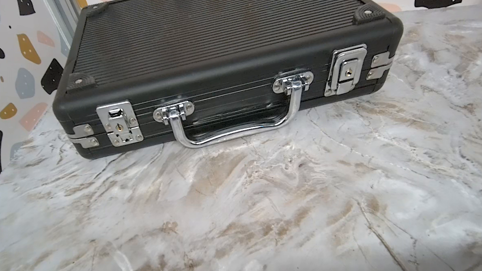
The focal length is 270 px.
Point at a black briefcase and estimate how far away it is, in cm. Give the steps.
Location: (225, 45)
Opposite edges: (54, 97), (398, 18)
Size in pixels = sqrt((398 - 54)^2 + (97 - 18)^2) = 353 px
Physical size ≈ 28.2 cm
Distance = focal length * physical size / size in pixels = 270 * 28.2 / 353 = 21.6 cm
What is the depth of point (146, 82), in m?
0.22
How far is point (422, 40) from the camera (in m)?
0.31
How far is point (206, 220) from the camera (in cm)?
20.7
